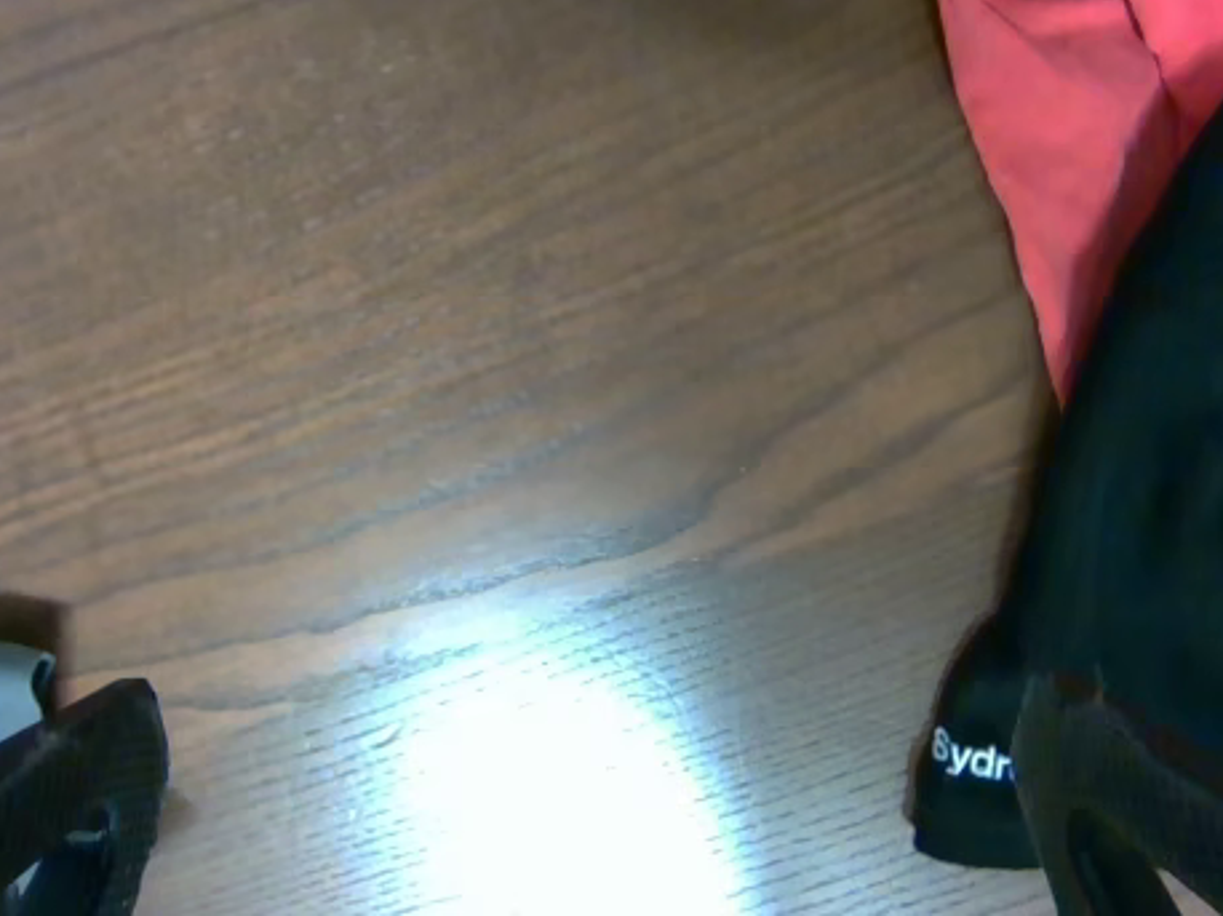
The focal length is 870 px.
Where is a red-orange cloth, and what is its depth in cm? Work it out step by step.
Location: (1104, 44)
Edges: (943, 26), (1172, 164)
Apparent size = sqrt((1172 - 943)**2 + (164 - 26)**2) = 267 px
True size ~ 7.1 cm
Depth = focal length * true size / apparent size = 870 * 7.1 / 267 = 23.1 cm
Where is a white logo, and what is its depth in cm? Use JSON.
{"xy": [984, 759], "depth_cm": 25.0}
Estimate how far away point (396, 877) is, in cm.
27.4
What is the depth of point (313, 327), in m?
0.250
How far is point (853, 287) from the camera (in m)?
0.243
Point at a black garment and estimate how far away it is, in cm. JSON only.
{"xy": [1205, 594], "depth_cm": 23.4}
